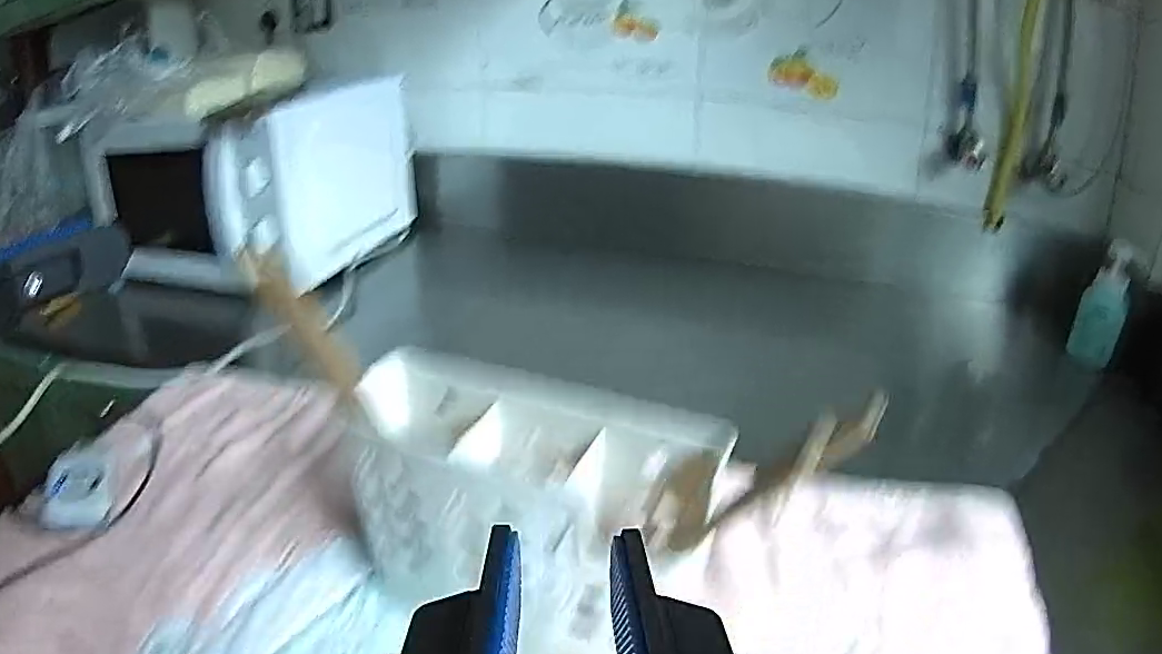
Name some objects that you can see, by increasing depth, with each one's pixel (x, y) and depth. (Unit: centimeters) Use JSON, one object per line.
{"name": "wooden spatula", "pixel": [306, 321], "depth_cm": 29.8}
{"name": "white power adapter", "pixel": [78, 491], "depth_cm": 45.3}
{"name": "soap dispenser bottle", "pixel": [1101, 315], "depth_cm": 66.7}
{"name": "clear plastic bag", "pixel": [126, 78], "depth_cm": 78.1}
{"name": "white microwave oven", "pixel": [323, 177], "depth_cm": 81.8}

